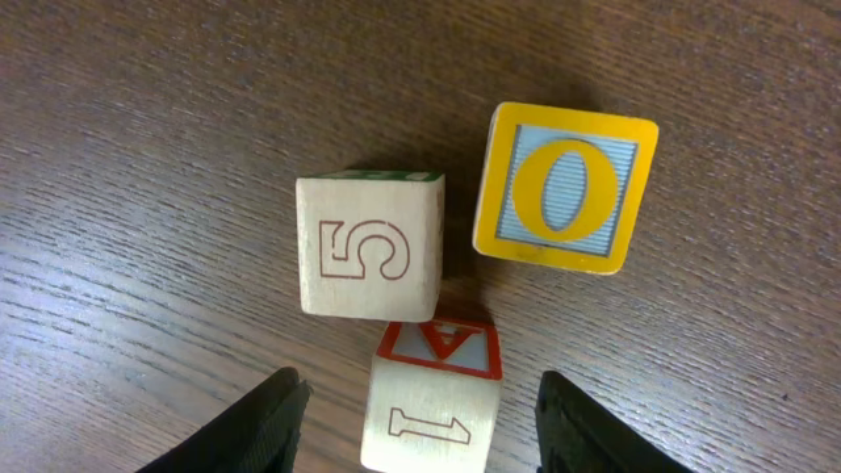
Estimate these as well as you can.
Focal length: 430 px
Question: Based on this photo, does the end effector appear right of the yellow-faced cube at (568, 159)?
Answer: no

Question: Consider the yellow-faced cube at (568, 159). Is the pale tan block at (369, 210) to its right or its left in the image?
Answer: left

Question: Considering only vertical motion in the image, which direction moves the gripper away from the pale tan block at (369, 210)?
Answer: down

